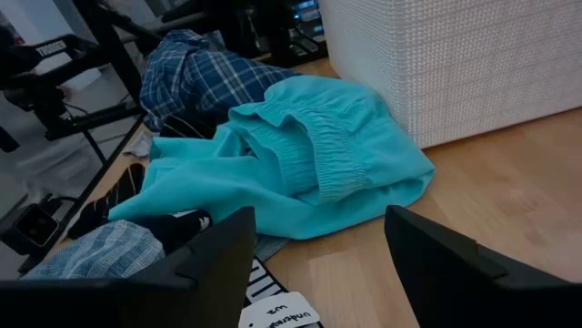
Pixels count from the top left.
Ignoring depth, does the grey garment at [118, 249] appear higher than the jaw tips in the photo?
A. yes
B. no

B.

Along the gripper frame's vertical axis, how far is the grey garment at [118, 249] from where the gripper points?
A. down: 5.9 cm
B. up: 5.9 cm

A.

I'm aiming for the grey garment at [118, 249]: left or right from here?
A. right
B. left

B.

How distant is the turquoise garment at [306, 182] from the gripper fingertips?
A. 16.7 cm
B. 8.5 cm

A.

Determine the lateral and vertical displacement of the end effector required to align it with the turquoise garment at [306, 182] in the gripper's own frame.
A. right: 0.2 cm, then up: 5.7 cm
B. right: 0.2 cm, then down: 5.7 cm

B.

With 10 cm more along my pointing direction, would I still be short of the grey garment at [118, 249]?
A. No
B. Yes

A.

